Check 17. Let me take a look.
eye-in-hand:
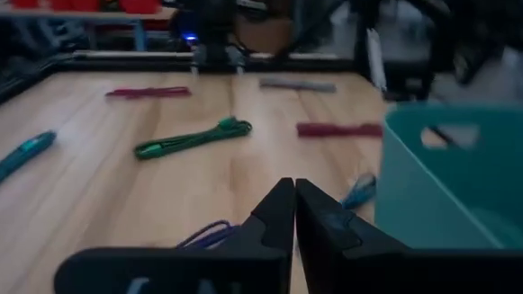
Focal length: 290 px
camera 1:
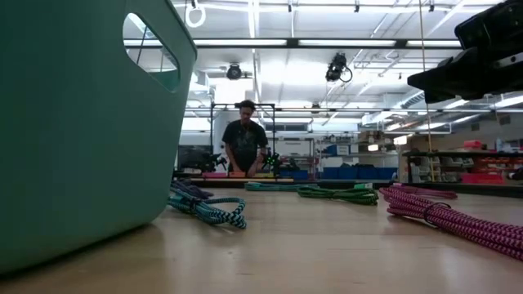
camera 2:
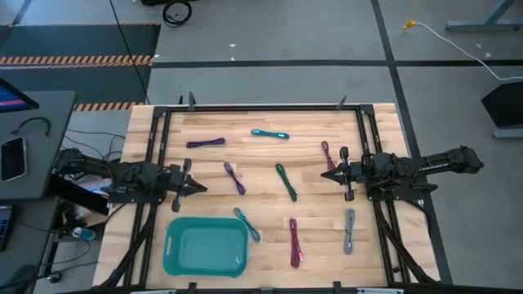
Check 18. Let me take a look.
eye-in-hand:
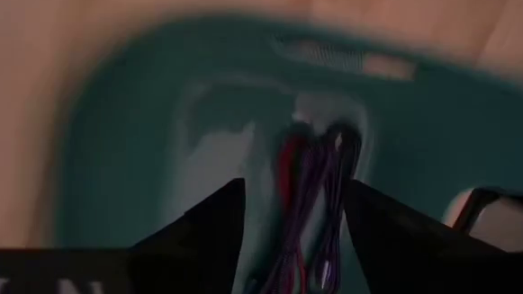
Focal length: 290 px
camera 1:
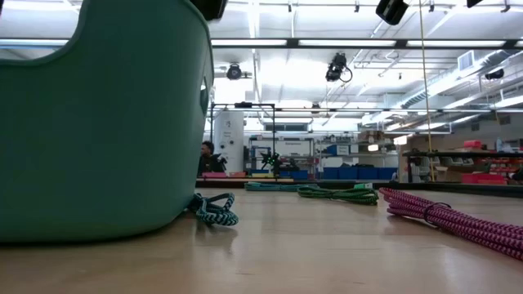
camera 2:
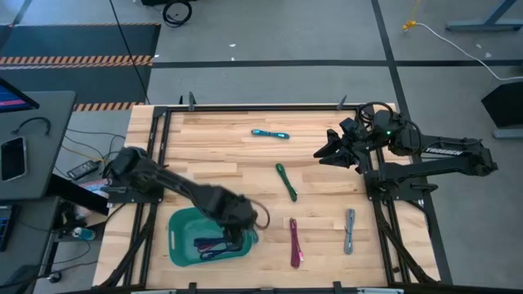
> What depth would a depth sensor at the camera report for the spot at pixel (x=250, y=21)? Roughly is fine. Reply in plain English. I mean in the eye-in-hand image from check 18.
The spot at pixel (x=250, y=21) sits about 0.19 metres away.
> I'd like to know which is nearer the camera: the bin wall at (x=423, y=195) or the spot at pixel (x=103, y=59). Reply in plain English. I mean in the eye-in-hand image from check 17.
Looks like the bin wall at (x=423, y=195).
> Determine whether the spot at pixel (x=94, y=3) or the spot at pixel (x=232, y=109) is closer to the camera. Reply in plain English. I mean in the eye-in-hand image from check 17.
Going with the spot at pixel (x=232, y=109).
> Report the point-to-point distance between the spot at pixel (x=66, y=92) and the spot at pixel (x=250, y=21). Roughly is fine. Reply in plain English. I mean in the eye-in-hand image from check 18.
Estimated: 0.13 metres.
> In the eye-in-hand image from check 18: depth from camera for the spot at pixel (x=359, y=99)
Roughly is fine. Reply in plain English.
That's 0.22 metres.
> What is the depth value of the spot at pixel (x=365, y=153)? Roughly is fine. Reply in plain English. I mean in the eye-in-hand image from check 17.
Roughly 0.42 metres.
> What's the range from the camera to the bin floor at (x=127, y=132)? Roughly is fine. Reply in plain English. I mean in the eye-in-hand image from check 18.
About 0.20 metres.
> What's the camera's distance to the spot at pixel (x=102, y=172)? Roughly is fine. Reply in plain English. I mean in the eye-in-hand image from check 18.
The camera is 0.21 metres from the spot at pixel (x=102, y=172).
